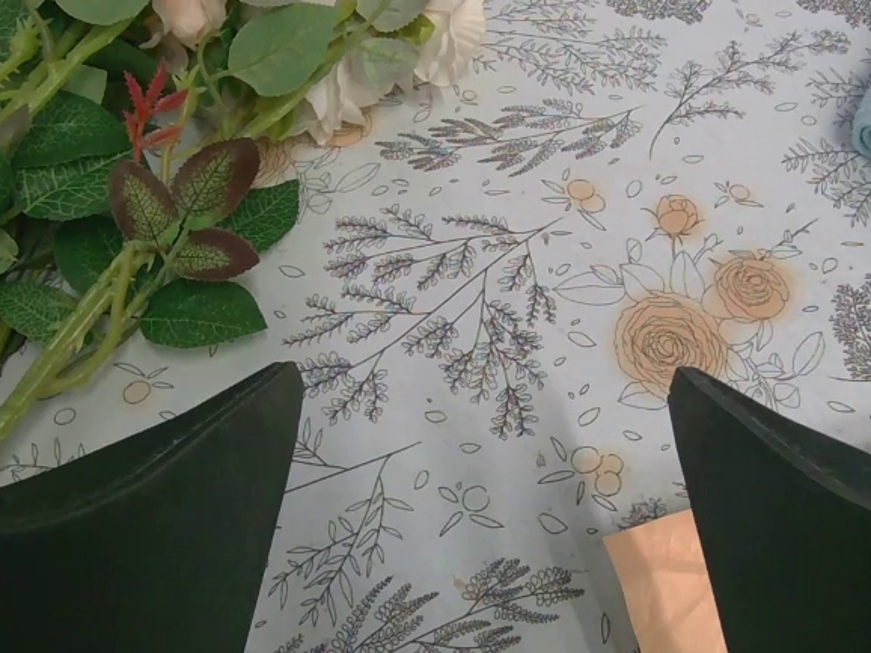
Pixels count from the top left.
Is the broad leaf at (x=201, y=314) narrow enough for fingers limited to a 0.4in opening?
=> No.
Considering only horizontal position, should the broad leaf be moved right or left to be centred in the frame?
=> Right.
